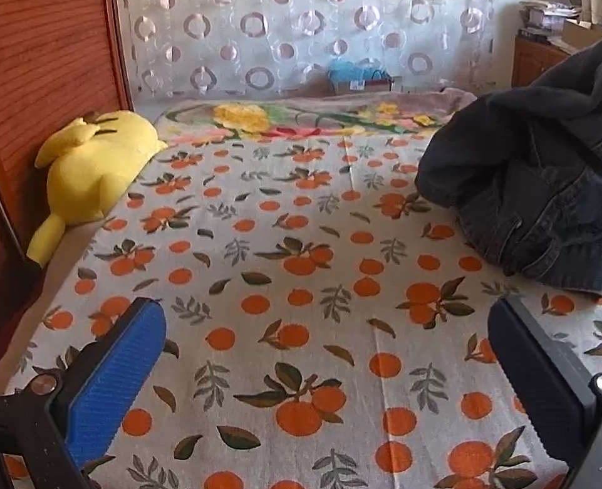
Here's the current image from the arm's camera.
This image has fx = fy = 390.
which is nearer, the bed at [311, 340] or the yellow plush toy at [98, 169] The bed.
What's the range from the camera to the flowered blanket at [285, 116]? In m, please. ~1.288 m.
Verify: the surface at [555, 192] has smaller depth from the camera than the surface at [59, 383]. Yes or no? No.
